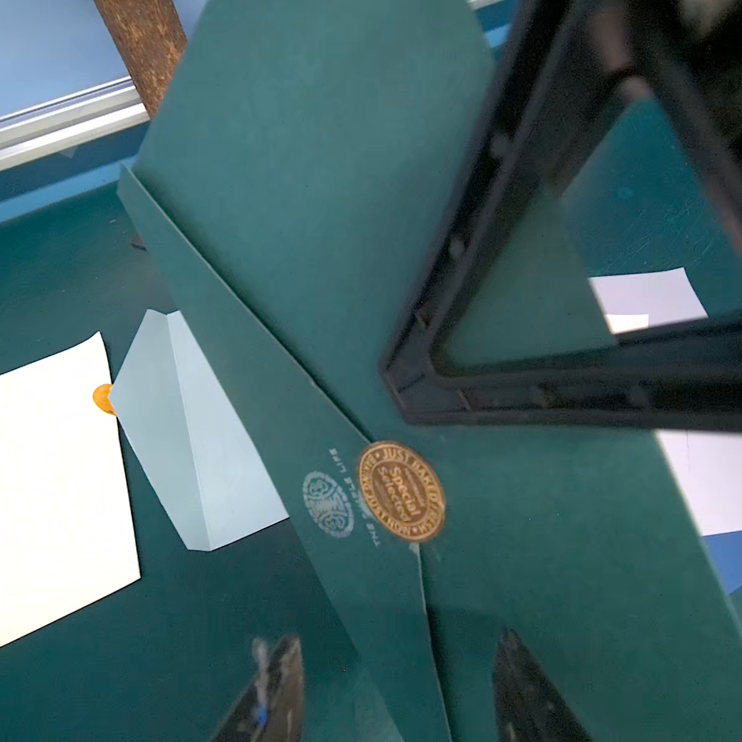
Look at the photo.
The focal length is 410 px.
Is the width of the gold seal at 400,491 shorter than 15 millimetres?

No

Up or down in the image: which way must the dark green envelope at 313,193 move to reach the gold seal at 400,491?

Down

